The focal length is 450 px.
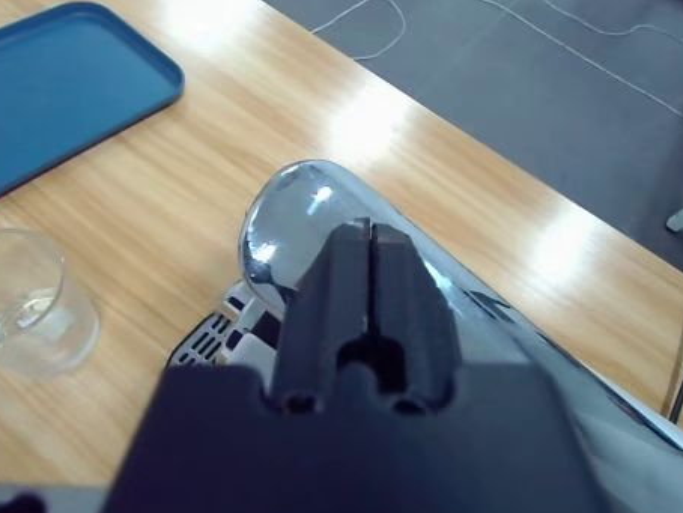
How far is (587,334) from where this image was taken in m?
0.397

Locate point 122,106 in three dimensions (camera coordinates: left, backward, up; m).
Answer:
(0.199, -0.412, 0.137)

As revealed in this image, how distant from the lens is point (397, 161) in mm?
451

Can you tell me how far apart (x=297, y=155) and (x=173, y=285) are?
16.8cm

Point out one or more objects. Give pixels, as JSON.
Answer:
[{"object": "chrome lever", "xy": [289, 217]}]

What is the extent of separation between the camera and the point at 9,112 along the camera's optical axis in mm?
387

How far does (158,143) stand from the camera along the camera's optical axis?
0.403 meters

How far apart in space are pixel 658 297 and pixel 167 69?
0.534 m

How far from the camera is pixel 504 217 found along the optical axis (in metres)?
0.444

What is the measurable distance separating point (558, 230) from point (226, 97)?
36.0cm

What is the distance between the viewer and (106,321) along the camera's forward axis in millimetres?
323

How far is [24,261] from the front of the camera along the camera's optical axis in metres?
0.315

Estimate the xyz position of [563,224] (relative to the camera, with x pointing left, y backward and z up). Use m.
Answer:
(-0.229, -0.455, 0.033)

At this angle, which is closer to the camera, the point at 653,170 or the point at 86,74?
the point at 86,74

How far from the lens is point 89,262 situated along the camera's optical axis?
13.41 inches

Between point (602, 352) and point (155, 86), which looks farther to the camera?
point (155, 86)

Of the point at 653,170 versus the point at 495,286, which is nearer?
the point at 495,286

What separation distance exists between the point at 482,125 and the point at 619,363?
1.370 meters
